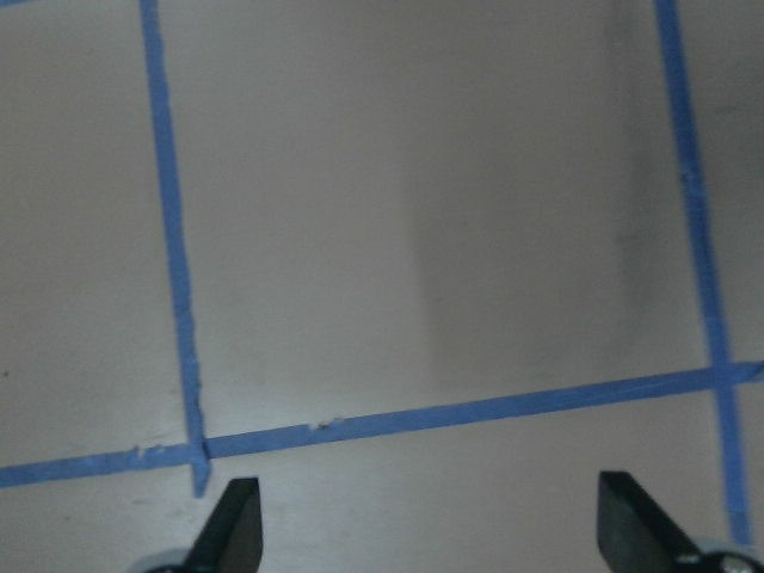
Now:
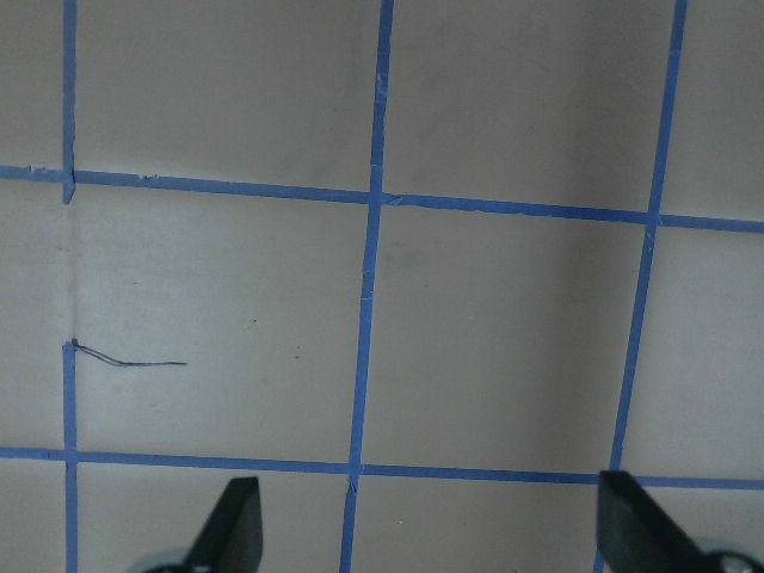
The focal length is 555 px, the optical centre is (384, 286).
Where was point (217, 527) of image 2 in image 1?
on the gripper
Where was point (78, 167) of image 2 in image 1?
[212, 433]
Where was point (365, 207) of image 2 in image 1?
[707, 395]
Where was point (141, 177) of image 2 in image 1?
[315, 427]
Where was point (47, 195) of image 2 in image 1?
[167, 488]
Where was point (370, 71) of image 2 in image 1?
[661, 166]
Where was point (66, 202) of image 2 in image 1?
[198, 494]
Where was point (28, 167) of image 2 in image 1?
[133, 450]
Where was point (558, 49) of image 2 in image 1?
out of view
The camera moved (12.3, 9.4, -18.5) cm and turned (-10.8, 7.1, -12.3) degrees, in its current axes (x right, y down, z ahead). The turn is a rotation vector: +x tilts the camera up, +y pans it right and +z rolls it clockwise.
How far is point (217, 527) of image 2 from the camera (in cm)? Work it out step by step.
In image 1: it moves with the camera, so can't triangulate
Depth ≈ 11.9 cm
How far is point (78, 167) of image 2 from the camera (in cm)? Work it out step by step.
In image 1: (212, 433)
Lens distortion: small
With the camera's turn undone = (212, 433) rotated by (10.8, -7.1, 12.3) degrees = (122, 282)
Shift in y = 282 - 167 = 115 px
Pixels from centre = 282 - 286 = -4 px
Depth = (focal length * move down - pixels from centre * move ahead) / shift = (555 * 9.4 - (-4) * (-18.5)) / 115 = (5217 - 74) / 115 = 5143 / 115 = 44.7 cm
